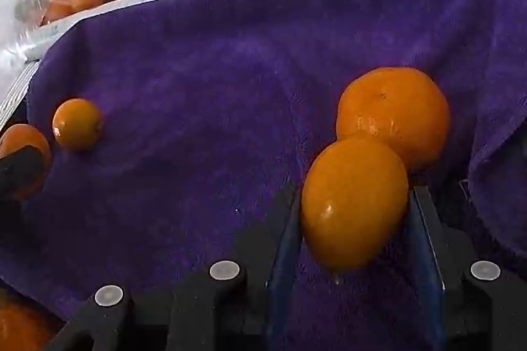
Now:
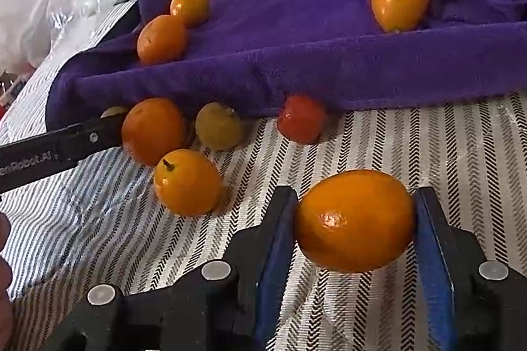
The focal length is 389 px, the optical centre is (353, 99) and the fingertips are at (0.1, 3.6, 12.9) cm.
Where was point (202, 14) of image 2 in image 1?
[89, 139]
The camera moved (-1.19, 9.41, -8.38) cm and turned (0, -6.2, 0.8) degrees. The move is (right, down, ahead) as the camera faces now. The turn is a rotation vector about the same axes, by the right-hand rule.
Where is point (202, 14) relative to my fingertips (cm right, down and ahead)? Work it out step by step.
Same point in image 1: (89, 139)
Lens distortion: too large to triangulate
Estimated depth ≈ 29.1 cm
Right of the camera ≈ -12.1 cm
Down from the camera ≈ -6.8 cm
Offset = (right, down, depth) - fingertips = (-12.1, -6.8, 29.1) - (0.1, 3.6, 12.9) = (-12.2, -10.4, 16.2) cm
Between the fingers? no
